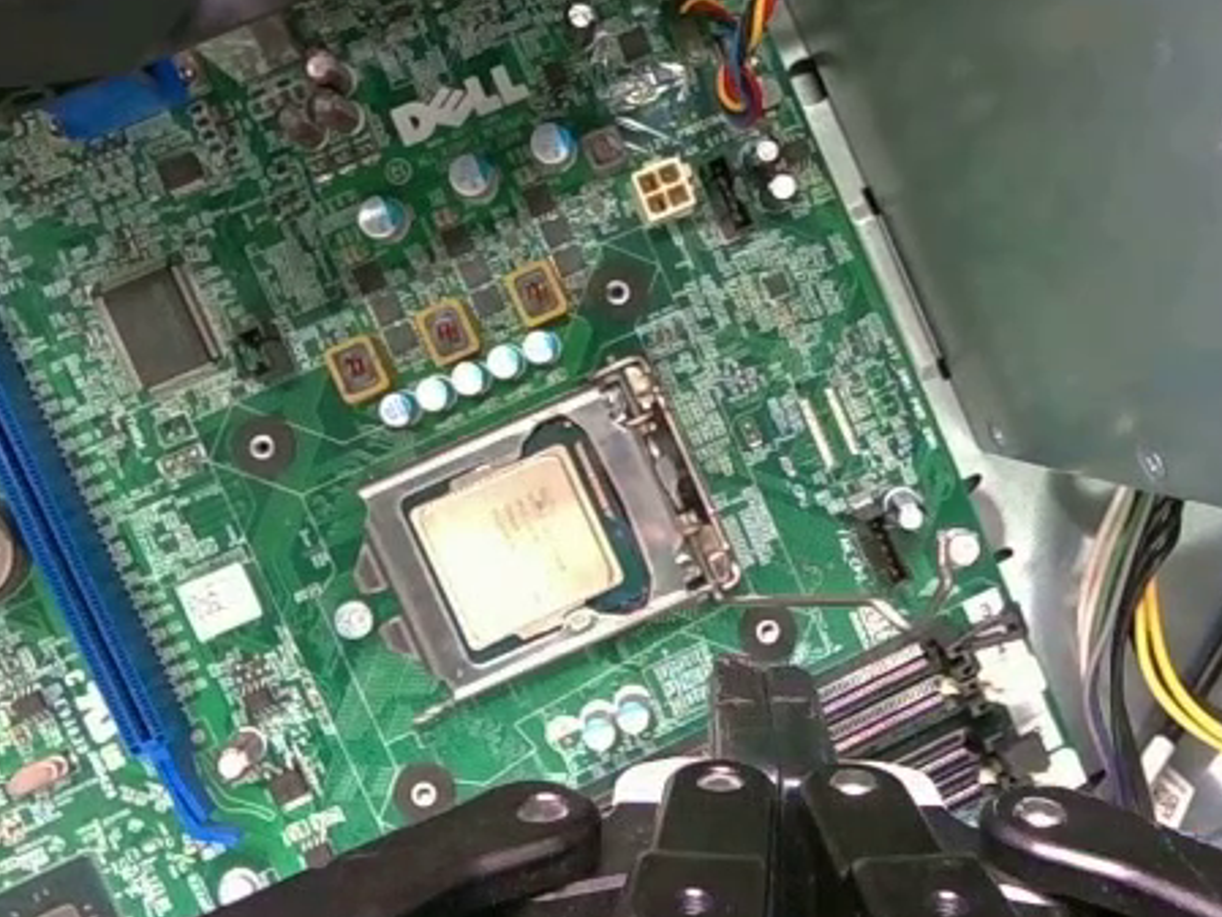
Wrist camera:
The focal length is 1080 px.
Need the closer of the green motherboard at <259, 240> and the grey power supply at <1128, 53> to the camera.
the grey power supply
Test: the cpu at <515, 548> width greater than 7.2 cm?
no
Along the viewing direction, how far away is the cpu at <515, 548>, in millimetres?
208 mm
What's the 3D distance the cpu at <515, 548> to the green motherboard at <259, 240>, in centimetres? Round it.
8 cm
